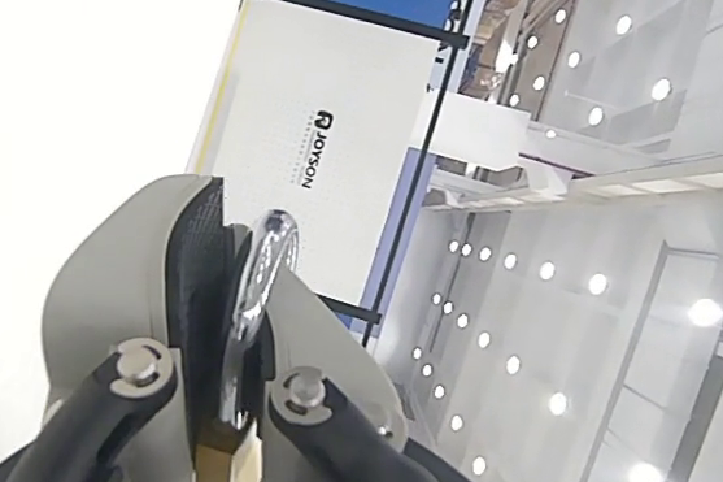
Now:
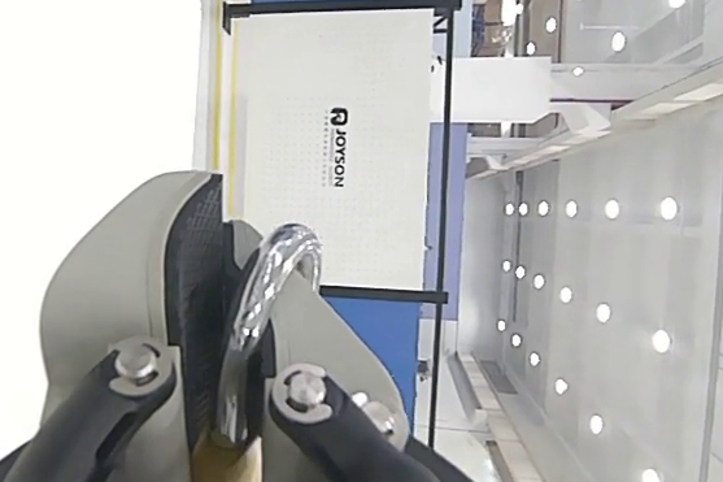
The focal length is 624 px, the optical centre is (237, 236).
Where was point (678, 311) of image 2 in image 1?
[580, 380]
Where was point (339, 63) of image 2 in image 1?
[336, 67]
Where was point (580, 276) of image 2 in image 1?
[502, 325]
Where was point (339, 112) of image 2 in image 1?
[324, 115]
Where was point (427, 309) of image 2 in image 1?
[358, 325]
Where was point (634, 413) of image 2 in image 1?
[515, 464]
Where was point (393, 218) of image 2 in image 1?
[348, 230]
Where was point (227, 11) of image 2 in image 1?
out of view
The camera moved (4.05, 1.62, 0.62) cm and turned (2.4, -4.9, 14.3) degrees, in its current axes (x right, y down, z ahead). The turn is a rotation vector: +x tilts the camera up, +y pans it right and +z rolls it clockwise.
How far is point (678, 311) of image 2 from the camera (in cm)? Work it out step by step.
In image 1: (580, 380)
Lens distortion: too large to triangulate
Estimated depth ≈ 468.6 cm
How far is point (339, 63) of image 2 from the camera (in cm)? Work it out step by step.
In image 1: (336, 67)
Lens distortion: small
With the camera's turn undone = (336, 67) rotated by (-2.4, 4.9, -14.3) degrees = (348, 66)
Disparity in x = 348 − 339 = 9 px, too small to triangulate
Estimated depth ≈ 303.6 cm
